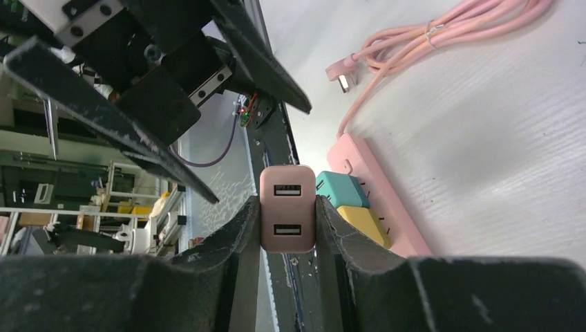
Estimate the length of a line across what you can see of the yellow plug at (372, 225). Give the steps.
Actual size ≈ 4.7 cm
Edges: (345, 205), (388, 236)
Apparent size = sqrt((388 - 345)^2 + (236 - 205)^2) = 53 px
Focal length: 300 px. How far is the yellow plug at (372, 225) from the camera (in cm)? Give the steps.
Depth = focal length * actual size / apparent size = 300 * 4.7 / 53 = 26.6 cm
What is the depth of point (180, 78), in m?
0.220
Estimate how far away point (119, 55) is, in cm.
19.0
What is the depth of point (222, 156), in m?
0.690
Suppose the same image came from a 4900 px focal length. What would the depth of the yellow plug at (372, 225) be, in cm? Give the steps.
Depth = focal length * actual size / apparent size = 4900 * 4.7 / 53 = 434.5 cm
